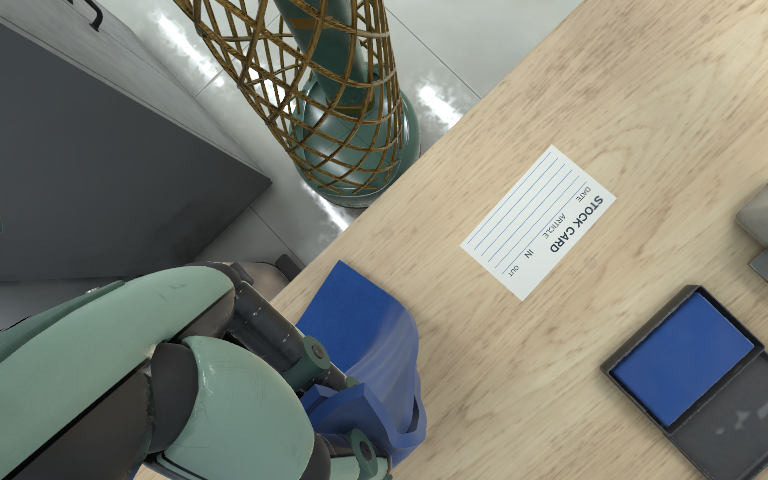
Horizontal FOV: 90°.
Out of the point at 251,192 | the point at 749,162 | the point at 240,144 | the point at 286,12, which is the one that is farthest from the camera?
the point at 240,144

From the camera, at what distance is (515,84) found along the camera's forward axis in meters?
0.366

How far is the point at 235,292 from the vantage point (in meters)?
0.115

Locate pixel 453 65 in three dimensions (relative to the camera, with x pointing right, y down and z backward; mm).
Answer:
(231, -580, -1288)

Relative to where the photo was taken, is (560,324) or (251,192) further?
(251,192)

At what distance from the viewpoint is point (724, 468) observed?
32.9cm

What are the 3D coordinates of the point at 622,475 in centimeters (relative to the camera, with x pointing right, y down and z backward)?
(20.8, 20.5, -33.8)

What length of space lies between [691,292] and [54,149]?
0.856m

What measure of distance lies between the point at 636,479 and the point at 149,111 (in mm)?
856

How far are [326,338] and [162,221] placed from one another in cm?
83.5

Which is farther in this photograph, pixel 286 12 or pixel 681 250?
pixel 286 12

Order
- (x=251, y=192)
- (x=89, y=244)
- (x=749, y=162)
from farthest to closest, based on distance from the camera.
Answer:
(x=251, y=192) → (x=89, y=244) → (x=749, y=162)

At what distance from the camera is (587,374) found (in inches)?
13.59

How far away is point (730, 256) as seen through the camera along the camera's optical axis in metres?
0.341

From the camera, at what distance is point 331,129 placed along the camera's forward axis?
1102mm

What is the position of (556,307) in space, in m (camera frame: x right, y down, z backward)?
(0.156, 0.061, -0.351)

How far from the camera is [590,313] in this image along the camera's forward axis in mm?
348

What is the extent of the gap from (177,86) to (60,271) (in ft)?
2.096

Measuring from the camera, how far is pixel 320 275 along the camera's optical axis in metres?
0.371

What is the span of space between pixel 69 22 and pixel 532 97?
83.8 cm

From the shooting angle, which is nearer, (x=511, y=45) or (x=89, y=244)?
(x=89, y=244)

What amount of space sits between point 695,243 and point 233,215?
1211 millimetres

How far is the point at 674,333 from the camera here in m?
0.328
